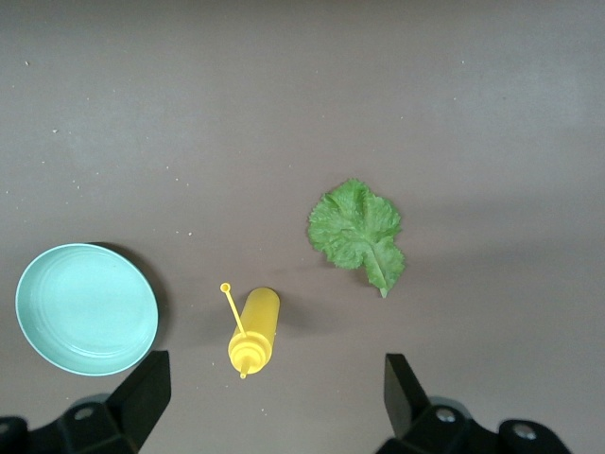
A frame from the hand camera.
**Question:** To slide the yellow plastic squeeze bottle at (x=250, y=345) toward the lettuce leaf at (x=354, y=222), which way should I push it, left or right, from the camera's view?
**Answer:** right

**Question:** If the lettuce leaf at (x=354, y=222) and the yellow plastic squeeze bottle at (x=250, y=345) swapped places, which one would move leftward in the picture, the yellow plastic squeeze bottle at (x=250, y=345) or the lettuce leaf at (x=354, y=222)?
**Answer:** the lettuce leaf

